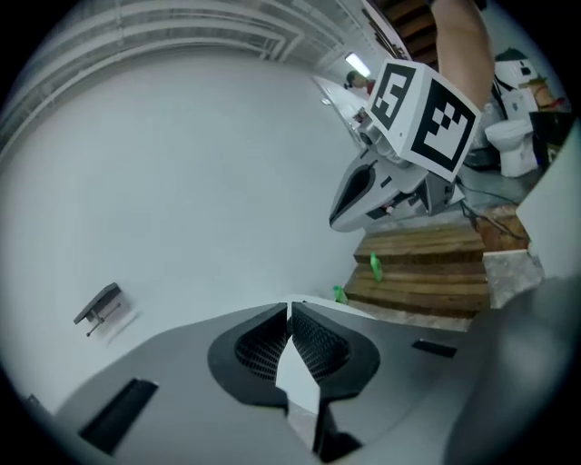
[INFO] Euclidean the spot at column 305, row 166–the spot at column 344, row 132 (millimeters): 1156
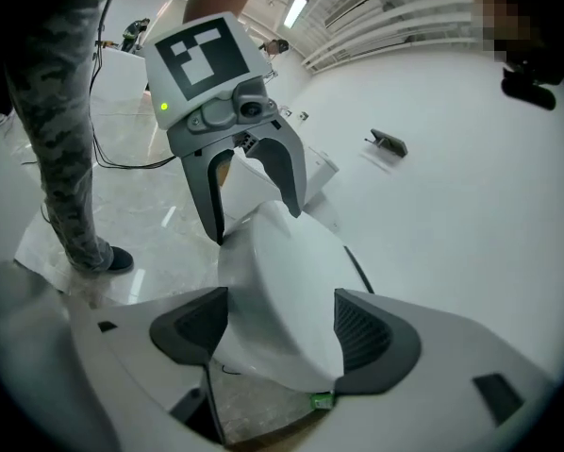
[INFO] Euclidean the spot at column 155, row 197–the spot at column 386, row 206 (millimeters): 1316
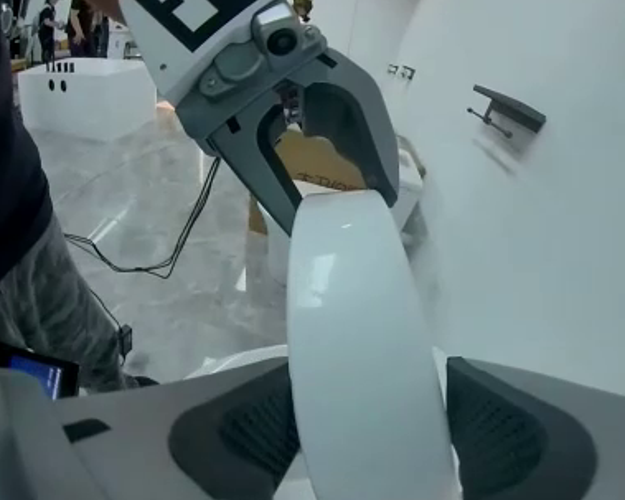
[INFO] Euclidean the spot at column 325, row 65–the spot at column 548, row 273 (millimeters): 539
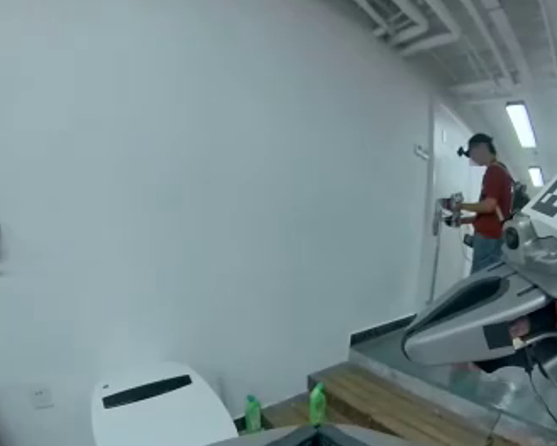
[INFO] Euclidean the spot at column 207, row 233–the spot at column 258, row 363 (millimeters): 697
